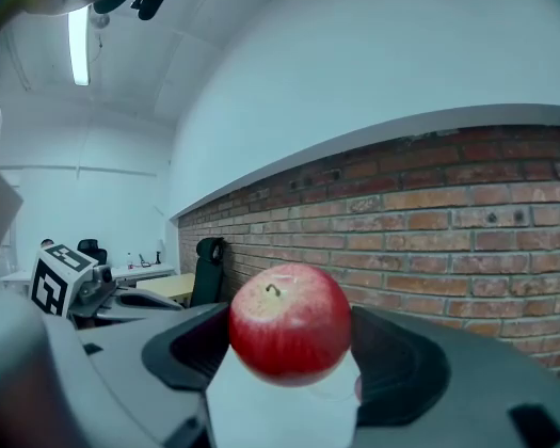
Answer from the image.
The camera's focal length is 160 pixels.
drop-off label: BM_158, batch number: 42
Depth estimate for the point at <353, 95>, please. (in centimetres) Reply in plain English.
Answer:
Estimated at 33.3 centimeters.
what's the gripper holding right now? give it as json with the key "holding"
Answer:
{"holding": "red apple"}
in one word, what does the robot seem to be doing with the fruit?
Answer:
grasping
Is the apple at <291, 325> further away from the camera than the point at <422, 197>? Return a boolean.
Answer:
False
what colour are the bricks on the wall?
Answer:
the bricks are mostly a reddish brown.
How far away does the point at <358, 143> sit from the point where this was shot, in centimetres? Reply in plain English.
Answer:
I'd estimate 39.9 centimeters.
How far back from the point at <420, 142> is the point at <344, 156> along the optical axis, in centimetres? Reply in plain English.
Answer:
The point at <344, 156> sits 17.3 centimeters further back.
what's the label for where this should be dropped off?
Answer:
the drop-off label is BM_158.
